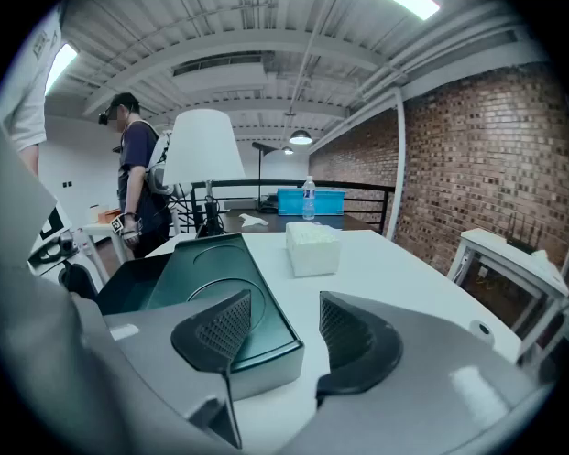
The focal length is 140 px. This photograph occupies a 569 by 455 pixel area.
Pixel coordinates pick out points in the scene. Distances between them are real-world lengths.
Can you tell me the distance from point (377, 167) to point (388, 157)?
1.002ft

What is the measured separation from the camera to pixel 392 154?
1.840 metres

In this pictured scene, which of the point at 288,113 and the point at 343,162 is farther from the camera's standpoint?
the point at 343,162

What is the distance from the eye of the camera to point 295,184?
1.602 m

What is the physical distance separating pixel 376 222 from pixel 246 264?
2.533 meters

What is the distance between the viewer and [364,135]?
243.9cm

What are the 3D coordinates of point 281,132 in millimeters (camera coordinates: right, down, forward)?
(-85, -3270, 4191)

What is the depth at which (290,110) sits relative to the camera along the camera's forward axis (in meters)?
2.676

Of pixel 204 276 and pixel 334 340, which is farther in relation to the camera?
pixel 204 276

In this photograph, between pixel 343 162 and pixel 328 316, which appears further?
pixel 343 162

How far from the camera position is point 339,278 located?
0.273 metres

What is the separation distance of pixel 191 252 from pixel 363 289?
1.100 ft

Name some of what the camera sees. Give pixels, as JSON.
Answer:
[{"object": "person", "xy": [135, 178]}]

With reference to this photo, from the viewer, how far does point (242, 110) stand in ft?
8.530

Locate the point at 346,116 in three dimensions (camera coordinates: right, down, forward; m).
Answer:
(1.588, -2.802, 2.776)

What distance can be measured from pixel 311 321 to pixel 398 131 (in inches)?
113.10

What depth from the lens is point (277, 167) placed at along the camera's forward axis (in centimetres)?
494.5

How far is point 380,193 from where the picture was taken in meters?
2.190
